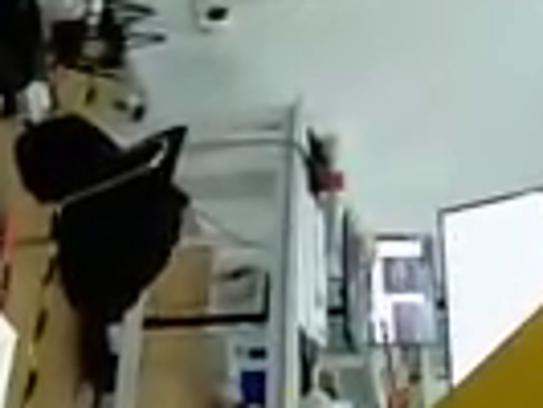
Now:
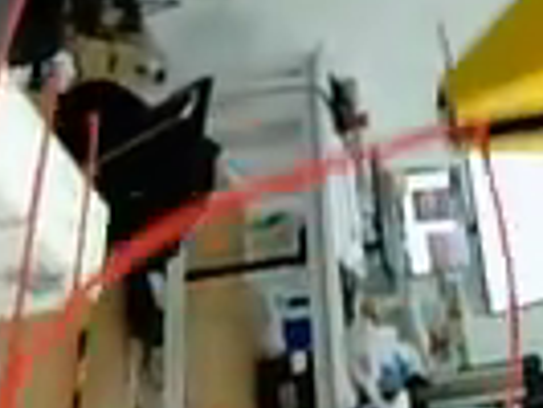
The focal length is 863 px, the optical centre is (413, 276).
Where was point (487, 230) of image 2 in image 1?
[456, 307]
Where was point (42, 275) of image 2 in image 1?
out of view
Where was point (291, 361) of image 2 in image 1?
out of view
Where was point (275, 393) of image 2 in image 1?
out of view
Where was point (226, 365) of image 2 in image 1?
out of view
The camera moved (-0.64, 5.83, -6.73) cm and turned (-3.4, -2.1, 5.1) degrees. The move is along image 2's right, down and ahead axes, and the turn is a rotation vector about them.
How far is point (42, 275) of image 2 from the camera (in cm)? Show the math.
In image 1: out of view, so can't triangulate
Depth by eye ≈ 41.9 cm
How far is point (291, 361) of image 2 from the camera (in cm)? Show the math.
In image 1: out of view, so can't triangulate
Depth by eye ≈ 418.1 cm
